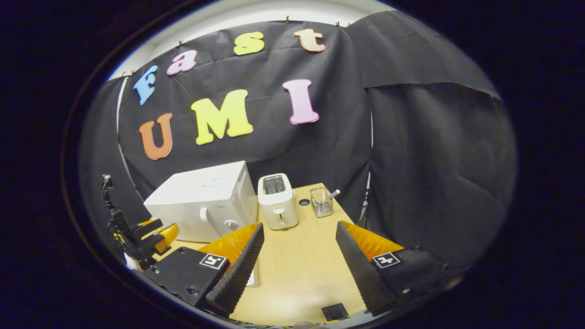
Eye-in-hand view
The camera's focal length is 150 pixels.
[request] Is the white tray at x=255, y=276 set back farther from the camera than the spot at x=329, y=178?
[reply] No
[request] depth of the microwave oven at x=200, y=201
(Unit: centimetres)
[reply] 34.3
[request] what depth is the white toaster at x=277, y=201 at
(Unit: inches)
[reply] 18.4
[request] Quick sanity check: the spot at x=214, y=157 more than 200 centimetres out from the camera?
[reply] No
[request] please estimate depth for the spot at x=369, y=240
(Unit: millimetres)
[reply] 90
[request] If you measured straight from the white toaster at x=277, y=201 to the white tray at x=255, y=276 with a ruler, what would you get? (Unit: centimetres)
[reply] 28.7
